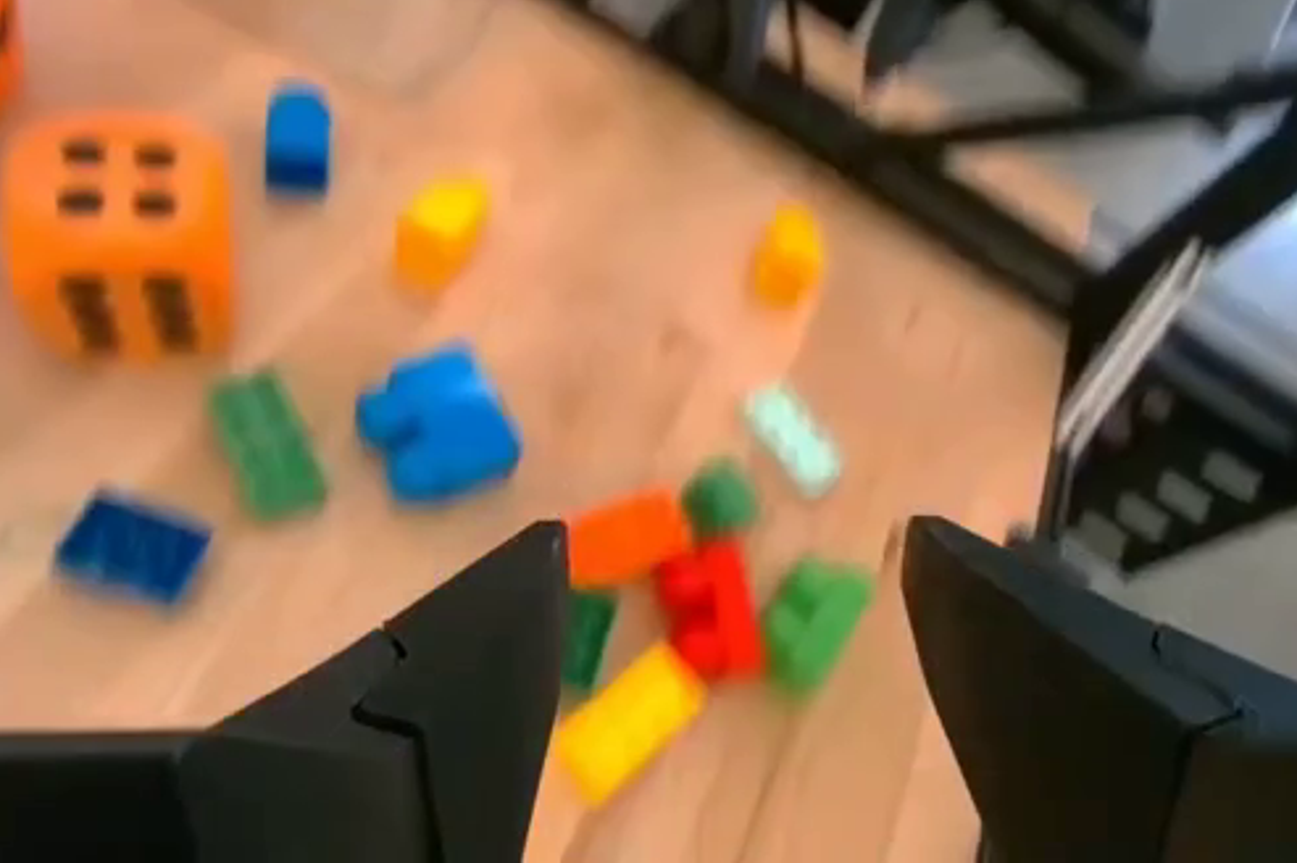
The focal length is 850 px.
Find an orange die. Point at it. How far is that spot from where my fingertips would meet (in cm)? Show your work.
Where the fingertips would meet: pixel (730, 547), depth ≈ 11.0 cm
Orange die: pixel (122, 240), depth ≈ 32.9 cm
Forward = object depth - fingertip depth = 32.9 - 11.0 = 21.9 cm
Right of the fingertips ≈ -21.6 cm
Down from the fingertips ≈ -8.0 cm
Total distance = √(forward² + right² + down²) = √(21.9² + (-21.6)² + (-8.0)²) = 31.8 cm
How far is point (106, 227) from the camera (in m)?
0.329
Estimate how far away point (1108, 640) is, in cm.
7.0
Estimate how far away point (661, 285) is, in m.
0.524
